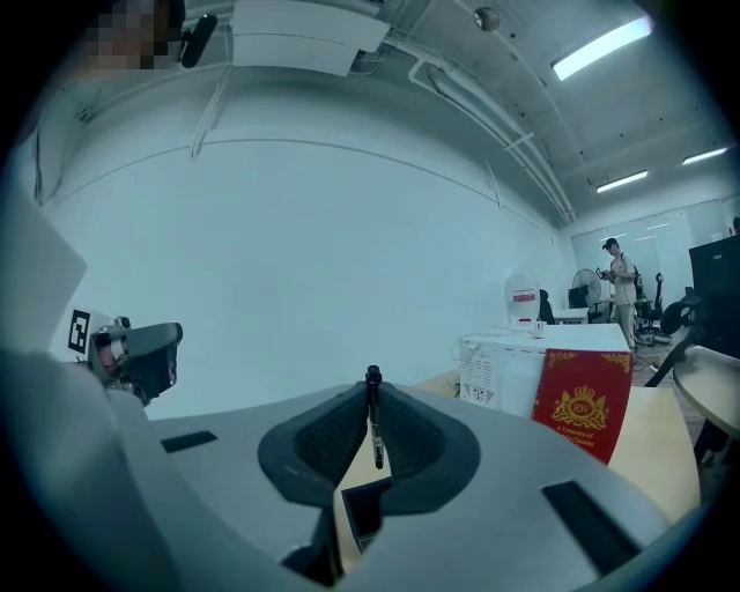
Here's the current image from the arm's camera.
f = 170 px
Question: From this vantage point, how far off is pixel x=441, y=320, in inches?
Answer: 41.5 in

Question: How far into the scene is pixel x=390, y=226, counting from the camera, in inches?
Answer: 38.0 in

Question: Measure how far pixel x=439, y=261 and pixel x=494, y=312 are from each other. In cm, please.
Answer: 74.2 cm

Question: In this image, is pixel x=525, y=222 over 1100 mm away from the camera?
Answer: Yes

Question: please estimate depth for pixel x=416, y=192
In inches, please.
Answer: 42.2 in

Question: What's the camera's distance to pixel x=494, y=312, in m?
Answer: 1.315 m

